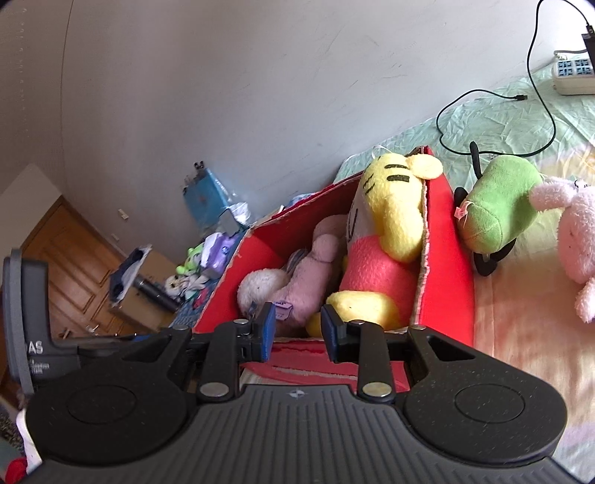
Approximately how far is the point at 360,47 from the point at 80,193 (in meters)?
2.170

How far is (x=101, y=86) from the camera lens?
782mm

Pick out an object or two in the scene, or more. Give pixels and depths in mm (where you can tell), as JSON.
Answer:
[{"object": "green toy", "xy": [498, 209], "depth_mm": 190}, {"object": "pink bunny", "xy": [580, 238]}, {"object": "bed", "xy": [521, 335], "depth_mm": 168}]

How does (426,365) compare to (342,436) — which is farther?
(426,365)

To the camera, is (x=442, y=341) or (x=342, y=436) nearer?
(x=342, y=436)

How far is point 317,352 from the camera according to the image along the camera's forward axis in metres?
0.177

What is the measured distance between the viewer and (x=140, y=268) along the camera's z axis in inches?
44.06

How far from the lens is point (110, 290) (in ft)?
3.478

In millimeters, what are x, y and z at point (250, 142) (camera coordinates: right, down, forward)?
(-146, -299, 804)

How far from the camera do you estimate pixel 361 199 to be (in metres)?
0.210

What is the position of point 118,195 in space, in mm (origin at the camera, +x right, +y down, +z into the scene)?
(-1071, -270, 1395)

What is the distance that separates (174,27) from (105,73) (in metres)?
0.436

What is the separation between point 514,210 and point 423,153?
10.0cm

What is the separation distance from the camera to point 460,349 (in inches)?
2.70

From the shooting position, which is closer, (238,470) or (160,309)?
(238,470)

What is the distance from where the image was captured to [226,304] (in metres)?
0.362

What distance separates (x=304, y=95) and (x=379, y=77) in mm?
195

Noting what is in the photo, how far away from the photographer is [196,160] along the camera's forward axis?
3.100ft
